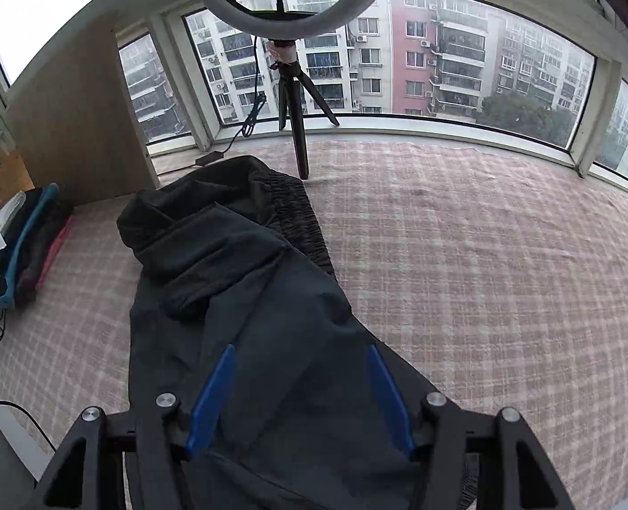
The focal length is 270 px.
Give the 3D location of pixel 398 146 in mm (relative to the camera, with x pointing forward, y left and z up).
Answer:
(458, -155, 200)

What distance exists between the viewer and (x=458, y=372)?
0.228 metres

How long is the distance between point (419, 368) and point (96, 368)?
424 mm

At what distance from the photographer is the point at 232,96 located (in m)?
0.513

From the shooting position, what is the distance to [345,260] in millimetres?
326

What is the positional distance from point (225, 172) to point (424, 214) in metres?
0.288

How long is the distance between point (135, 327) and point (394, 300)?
0.988ft

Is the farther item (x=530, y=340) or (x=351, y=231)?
(x=351, y=231)

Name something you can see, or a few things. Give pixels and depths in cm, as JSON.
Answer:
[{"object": "trousers", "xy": [246, 299], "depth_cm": 24.9}, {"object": "cover", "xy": [476, 268], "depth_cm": 29.4}]

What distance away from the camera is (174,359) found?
0.246 meters

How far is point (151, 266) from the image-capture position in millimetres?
293

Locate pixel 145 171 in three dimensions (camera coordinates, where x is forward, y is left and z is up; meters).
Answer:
(0.487, 0.355, 0.185)

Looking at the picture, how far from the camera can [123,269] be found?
38.4 cm

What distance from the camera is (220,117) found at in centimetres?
54.7

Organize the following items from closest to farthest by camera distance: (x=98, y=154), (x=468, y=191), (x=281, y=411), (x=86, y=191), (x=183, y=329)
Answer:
(x=281, y=411)
(x=183, y=329)
(x=468, y=191)
(x=98, y=154)
(x=86, y=191)

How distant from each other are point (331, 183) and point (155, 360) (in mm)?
345

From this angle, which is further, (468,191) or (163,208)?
(468,191)

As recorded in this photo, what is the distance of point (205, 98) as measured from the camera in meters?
0.475
